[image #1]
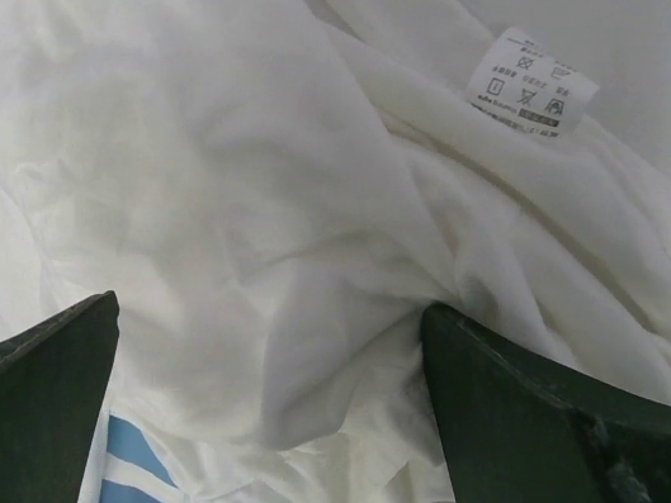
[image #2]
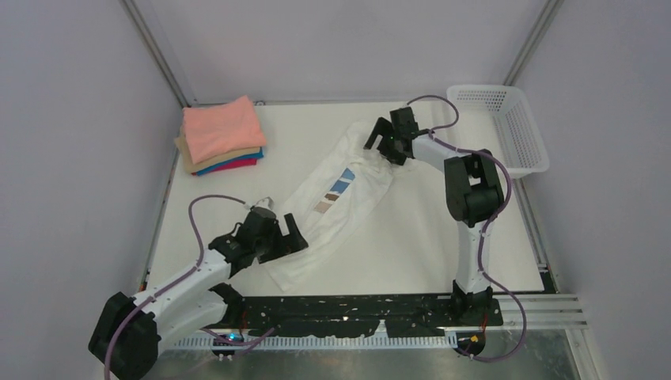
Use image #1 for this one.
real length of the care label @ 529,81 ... 2.5 centimeters.
